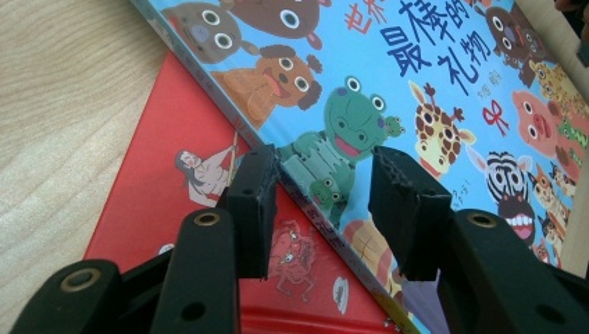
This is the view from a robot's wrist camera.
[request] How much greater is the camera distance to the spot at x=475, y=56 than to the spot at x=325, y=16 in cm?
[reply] Around 5.3 cm deeper.
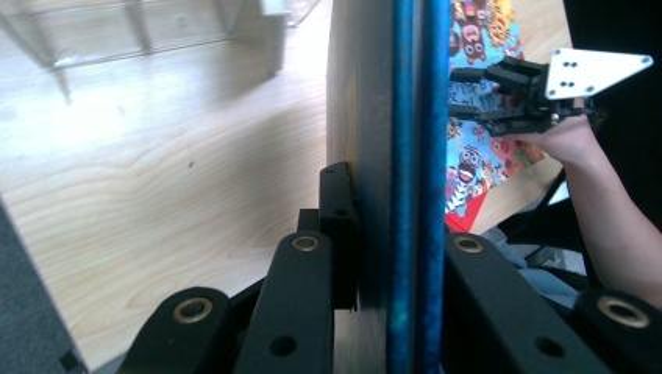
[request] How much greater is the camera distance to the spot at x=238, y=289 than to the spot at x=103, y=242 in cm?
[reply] Around 5.0 cm deeper.
